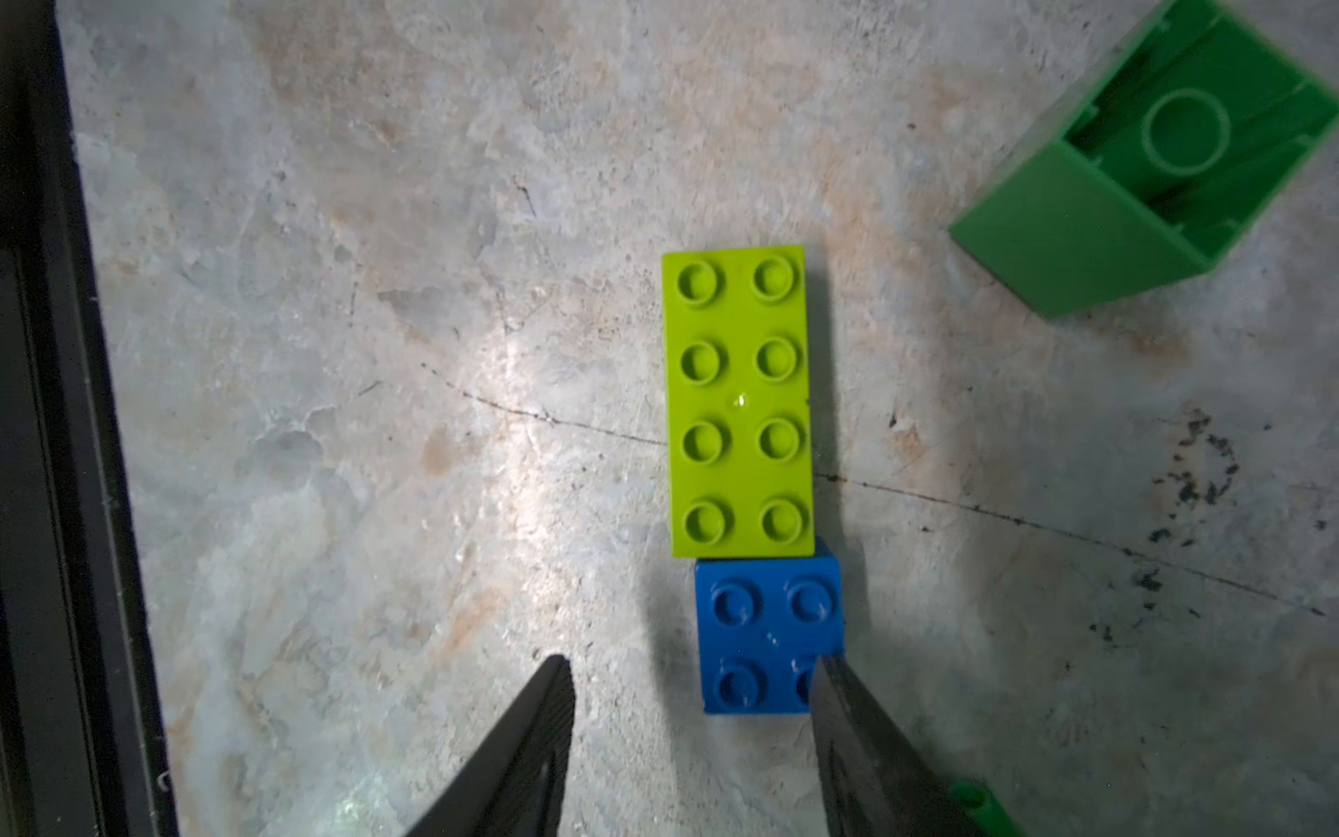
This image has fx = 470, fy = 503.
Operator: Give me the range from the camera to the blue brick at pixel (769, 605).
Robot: Looks like 0.11m.
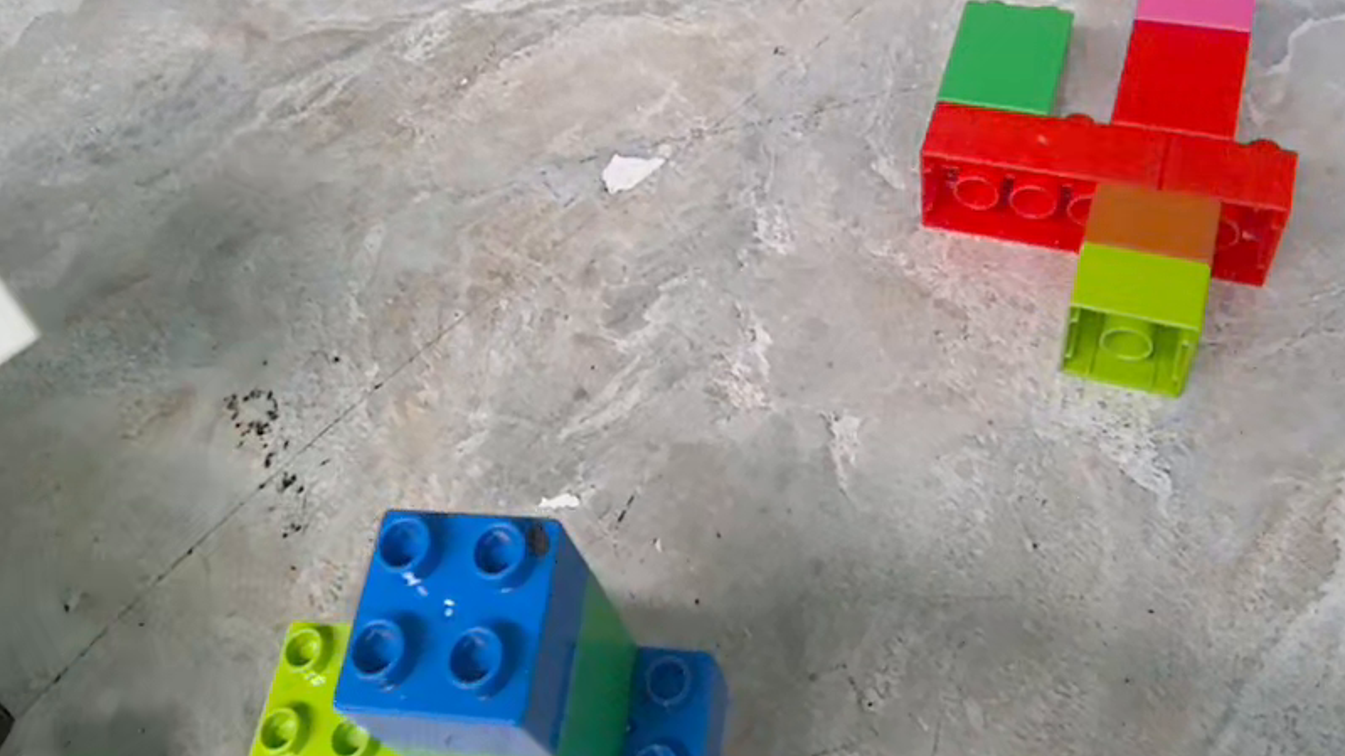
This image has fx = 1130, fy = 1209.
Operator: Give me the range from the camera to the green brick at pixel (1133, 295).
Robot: Looks like 0.29m.
